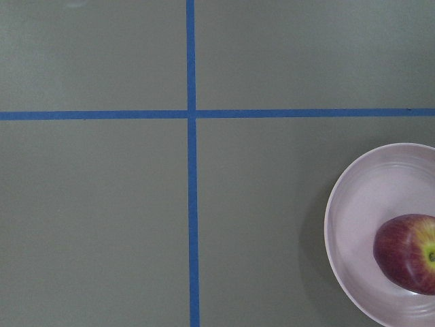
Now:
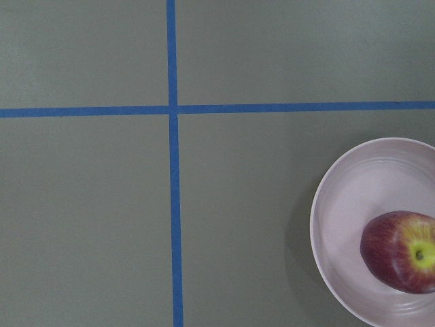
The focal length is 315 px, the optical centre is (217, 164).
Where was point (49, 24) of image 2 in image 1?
[75, 31]
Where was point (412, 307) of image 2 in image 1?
[425, 309]
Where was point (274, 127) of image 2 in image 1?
[289, 132]
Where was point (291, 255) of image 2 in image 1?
[305, 256]
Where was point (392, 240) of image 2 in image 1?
[406, 242]
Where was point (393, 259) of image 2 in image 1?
[407, 261]
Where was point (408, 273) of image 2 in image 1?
[422, 274]
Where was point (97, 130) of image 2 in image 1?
[119, 133]
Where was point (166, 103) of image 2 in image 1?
[185, 108]
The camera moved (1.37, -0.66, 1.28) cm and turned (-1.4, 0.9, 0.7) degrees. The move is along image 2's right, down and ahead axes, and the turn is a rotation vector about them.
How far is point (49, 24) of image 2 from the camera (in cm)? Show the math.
Same point in image 1: (75, 31)
Lens distortion: small
Corrected for the turn = (75, 31) rotated by (1.4, -0.9, -0.7) degrees = (66, 23)
Disparity in x = 66 − 49 = 17 px
Pixels from centre = 66 − 217 = -151 px
Depth = (focal length × move right − pixels from centre × move ahead) / disparity = (315 × 1.37 − (-151) × 1.28) / 17 = (431.55 − (-193.28)) / 17 = 624.83 / 17 = 36.8 cm
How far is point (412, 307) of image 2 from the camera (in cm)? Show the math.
Same point in image 1: (425, 309)
Lens distortion: small
Corrected for the turn = (425, 309) rotated by (1.4, -0.9, -0.7) degrees = (417, 296)
Disparity in y = 296 − 307 = -11 px
Pixels from centre = 296 − 164 = 132 px
Depth = (focal length × move down − pixels from centre × move ahead) / disparity = (315 × (-0.66) − 132 × 1.28) / (-11) = (-207.9 − 168.96) / (-11) = -376.86 / (-11) = 34.3 cm
